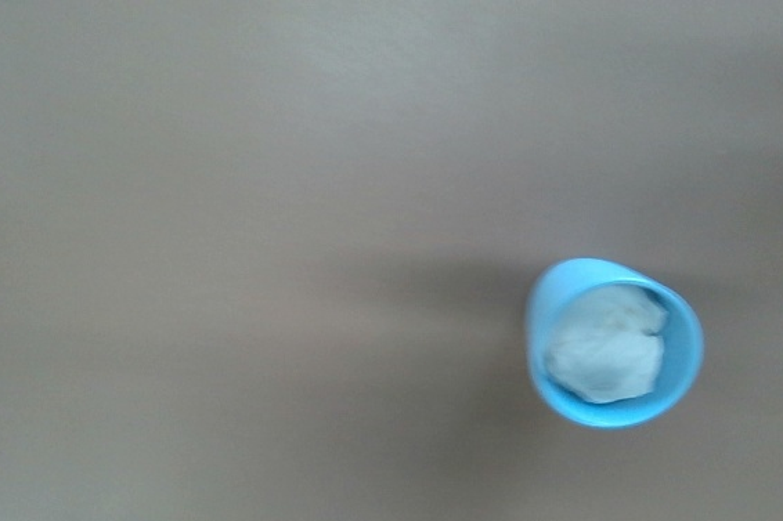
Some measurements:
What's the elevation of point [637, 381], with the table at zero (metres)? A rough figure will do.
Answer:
Approximately 0.08 m
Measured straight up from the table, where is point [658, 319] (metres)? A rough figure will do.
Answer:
Approximately 0.07 m
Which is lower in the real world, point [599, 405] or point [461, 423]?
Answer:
Point [461, 423]
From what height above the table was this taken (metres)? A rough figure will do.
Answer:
Approximately 0.34 m
